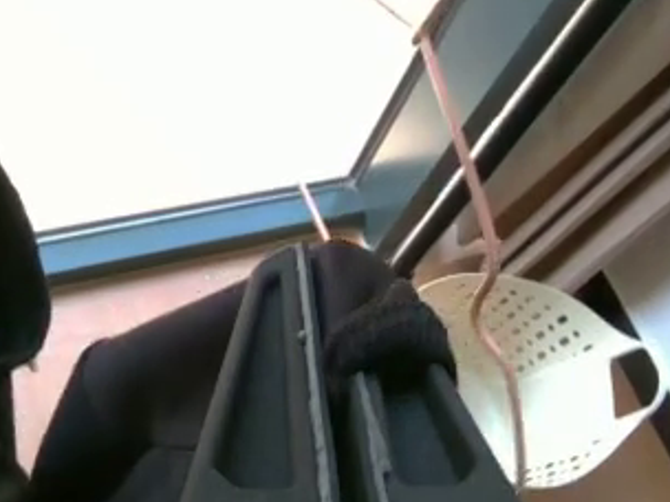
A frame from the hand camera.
Estimate the distance between the camera and point (104, 227). I need it in m. I'd estimate 1.43 m.
Estimate the distance between the camera and point (201, 203). I need it in m. I'd estimate 1.52 m.
Estimate the distance between the camera and point (95, 289). I need it in m. I'd estimate 1.38 m.
Estimate the distance between the camera and point (417, 84). I need it in m. I'd estimate 1.36 m.
Estimate the distance between the camera and point (56, 241). I need it in m. I'd estimate 1.38 m.
